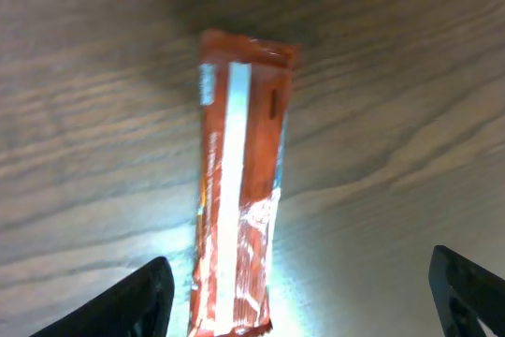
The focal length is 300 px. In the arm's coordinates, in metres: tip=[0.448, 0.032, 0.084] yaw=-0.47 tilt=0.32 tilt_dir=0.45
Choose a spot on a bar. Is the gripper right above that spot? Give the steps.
Bar: at (237, 187)
Going straight down, the gripper lands at: (269, 213)
Offset right in the image ~ -0.017 m
Offset up in the image ~ 0.015 m
Image right, in the arm's axes = (cos(yaw), sin(yaw)) = (cos(-0.47), sin(-0.47)) = (0.892, -0.453)
Image up, in the arm's axes = (-sin(yaw), cos(yaw)) = (0.453, 0.892)
Move = offset right * image right + offset up * image up = -0.017 * (0.892, -0.453) + 0.015 * (0.453, 0.892) = (-0.008, 0.021) m
New position = tip + move = (0.448, 0.032) + (-0.008, 0.021) = (0.440, 0.053) m
Length of the move = sqrt((-0.008)**2 + 0.021**2) = 0.022 m
Lined up (within 0.02 m)? 0.022 >= 0.02, so no
